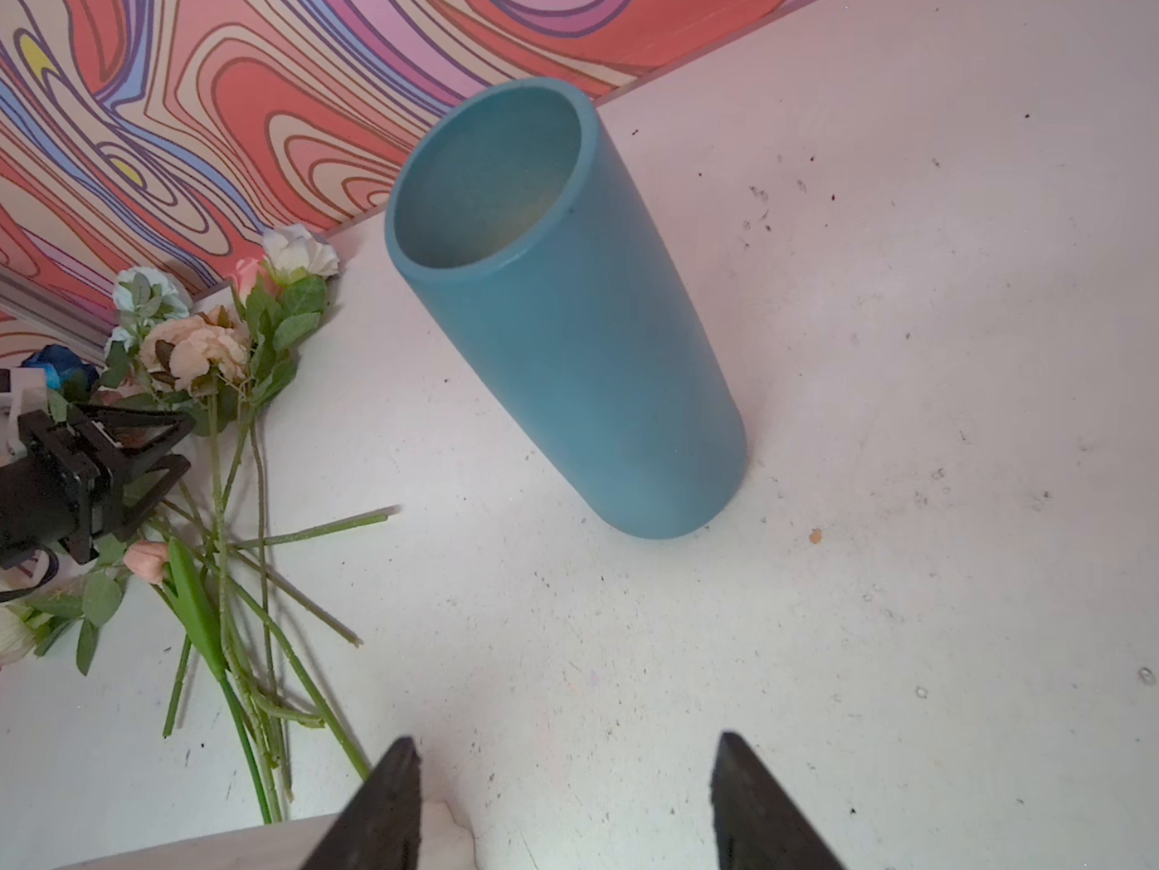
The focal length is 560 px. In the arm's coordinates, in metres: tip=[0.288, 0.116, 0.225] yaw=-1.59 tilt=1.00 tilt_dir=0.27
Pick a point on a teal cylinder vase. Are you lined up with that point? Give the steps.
Teal cylinder vase: pixel (568, 321)
Where the gripper would land if lowered vertically: (746, 762)
Error right in the image ≈ -0.010 m
Error up in the image ≈ 0.111 m
Image right, in the arm's axes = (cos(yaw), sin(yaw)) = (cos(-1.59), sin(-1.59)) = (-0.019, -1.000)
Image up, in the arm's axes = (-sin(yaw), cos(yaw)) = (1.000, -0.019)
Move = error right * image right + error up * image up = -0.010 * (-0.019, -1.000) + 0.111 * (1.000, -0.019) = (0.111, 0.008) m
Target = tip + move = (0.288, 0.116) + (0.111, 0.008) = (0.399, 0.124) m
Length of the move = sqrt(0.111^2 + 0.008^2) = 0.111 m
Lined up (within 0.02 m)? 0.111 >= 0.02, so no
